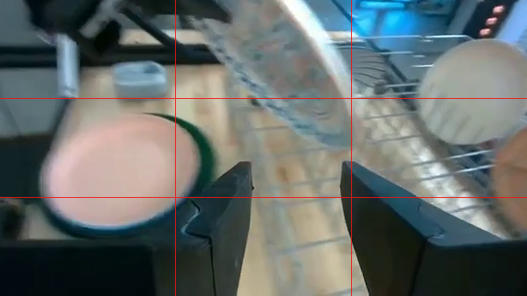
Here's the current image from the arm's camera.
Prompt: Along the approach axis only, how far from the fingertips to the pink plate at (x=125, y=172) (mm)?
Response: About 306 mm

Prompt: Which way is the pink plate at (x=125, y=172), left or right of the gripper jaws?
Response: Left

